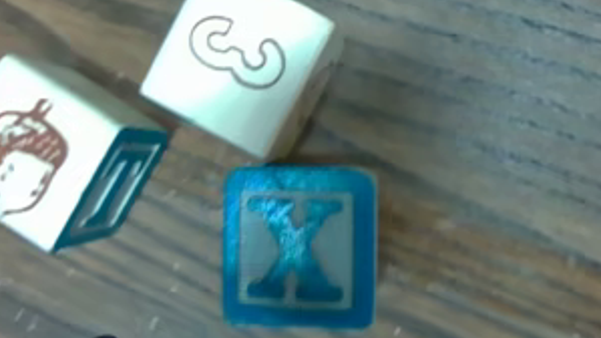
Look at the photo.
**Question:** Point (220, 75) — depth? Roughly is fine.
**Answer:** ~5 in

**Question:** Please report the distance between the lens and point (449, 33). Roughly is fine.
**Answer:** ~6 in

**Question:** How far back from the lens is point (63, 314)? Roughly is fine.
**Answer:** ~7 in

